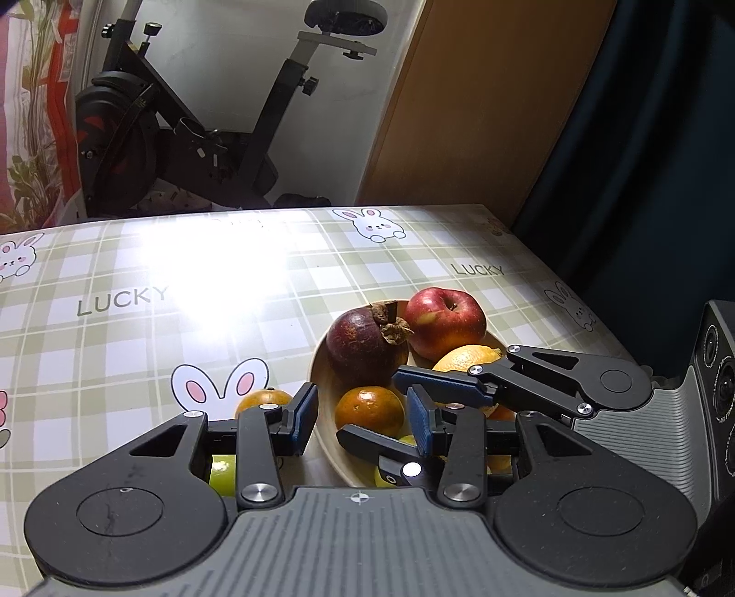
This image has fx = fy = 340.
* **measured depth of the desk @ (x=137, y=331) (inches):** 9.2
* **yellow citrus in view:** Yep
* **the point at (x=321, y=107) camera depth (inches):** 43.8
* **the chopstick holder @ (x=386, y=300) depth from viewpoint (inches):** Not in the image
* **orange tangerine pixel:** (x=370, y=410)
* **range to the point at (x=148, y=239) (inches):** 12.1
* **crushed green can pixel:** Can't see any crushed green can
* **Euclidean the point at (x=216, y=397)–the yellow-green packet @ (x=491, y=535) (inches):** Not in the image
